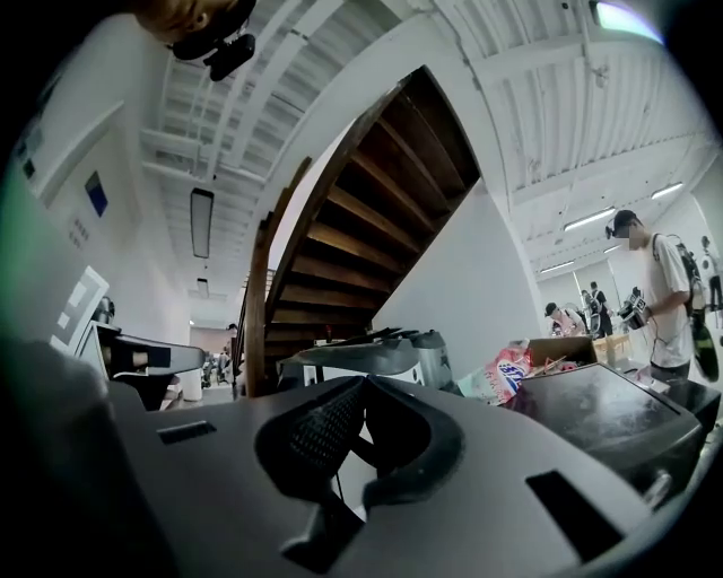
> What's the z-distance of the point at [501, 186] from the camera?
1.47 m
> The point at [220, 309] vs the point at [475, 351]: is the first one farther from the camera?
Yes
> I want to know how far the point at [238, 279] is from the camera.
3.20 m
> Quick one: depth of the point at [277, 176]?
1.23 m
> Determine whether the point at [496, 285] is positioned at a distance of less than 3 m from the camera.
Yes
